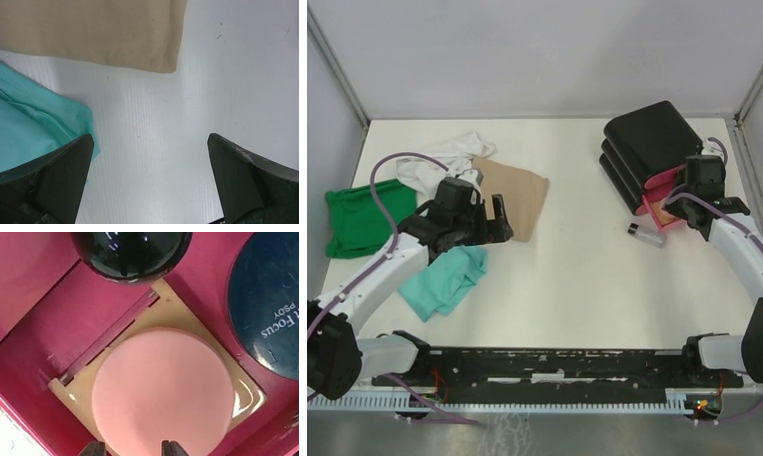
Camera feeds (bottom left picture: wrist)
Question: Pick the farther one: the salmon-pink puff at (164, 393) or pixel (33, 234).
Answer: salmon-pink puff at (164, 393)

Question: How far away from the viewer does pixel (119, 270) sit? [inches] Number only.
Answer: 4.3

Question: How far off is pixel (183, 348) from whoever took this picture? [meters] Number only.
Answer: 0.174

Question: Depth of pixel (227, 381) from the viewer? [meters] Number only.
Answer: 0.172

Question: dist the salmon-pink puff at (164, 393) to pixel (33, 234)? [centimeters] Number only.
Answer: 8.5

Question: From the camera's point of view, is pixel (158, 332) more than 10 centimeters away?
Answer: Yes.

